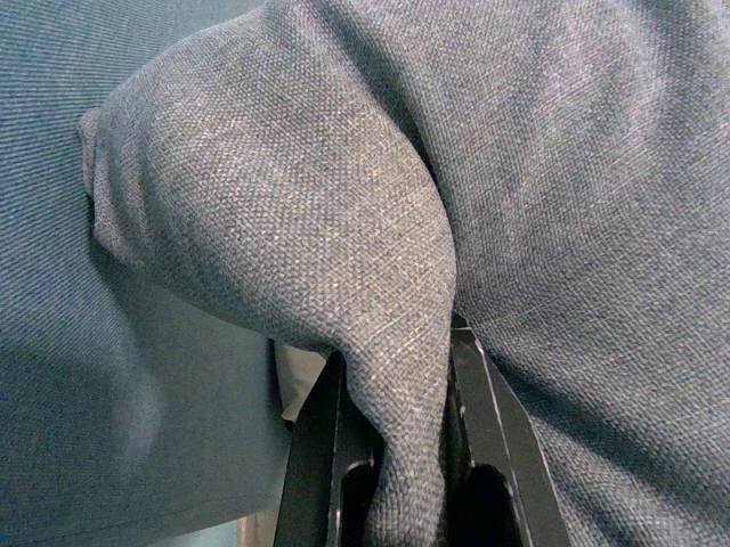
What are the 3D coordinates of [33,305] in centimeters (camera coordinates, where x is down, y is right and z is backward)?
(1.2, -11.6, -16.0)

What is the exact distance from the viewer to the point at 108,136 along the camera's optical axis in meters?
0.124

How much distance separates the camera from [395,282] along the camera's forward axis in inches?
2.93

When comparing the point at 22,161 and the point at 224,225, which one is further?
the point at 22,161

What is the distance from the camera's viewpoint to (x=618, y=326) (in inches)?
3.26

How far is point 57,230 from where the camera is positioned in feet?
0.550

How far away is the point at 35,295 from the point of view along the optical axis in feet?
0.528

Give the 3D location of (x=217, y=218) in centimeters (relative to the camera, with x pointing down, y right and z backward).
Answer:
(-1.0, -2.7, -8.2)

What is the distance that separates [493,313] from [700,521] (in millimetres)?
46

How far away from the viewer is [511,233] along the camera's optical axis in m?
0.093

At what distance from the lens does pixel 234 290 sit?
0.264 feet

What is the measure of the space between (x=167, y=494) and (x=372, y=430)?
0.719ft

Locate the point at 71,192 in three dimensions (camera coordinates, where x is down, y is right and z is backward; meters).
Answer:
(-0.030, -0.111, -0.173)

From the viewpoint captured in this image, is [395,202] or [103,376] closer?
[395,202]

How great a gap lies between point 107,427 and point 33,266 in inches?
3.04

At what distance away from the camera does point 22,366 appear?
0.158 meters

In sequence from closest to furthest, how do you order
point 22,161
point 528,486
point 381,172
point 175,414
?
1. point 528,486
2. point 381,172
3. point 22,161
4. point 175,414

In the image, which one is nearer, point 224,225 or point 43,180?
point 224,225

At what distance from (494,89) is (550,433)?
69 mm

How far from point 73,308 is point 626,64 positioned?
0.193m

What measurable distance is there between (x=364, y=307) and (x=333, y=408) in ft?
0.052

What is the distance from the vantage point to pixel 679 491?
7.3 centimetres

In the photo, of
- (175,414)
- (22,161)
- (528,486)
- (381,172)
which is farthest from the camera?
(175,414)
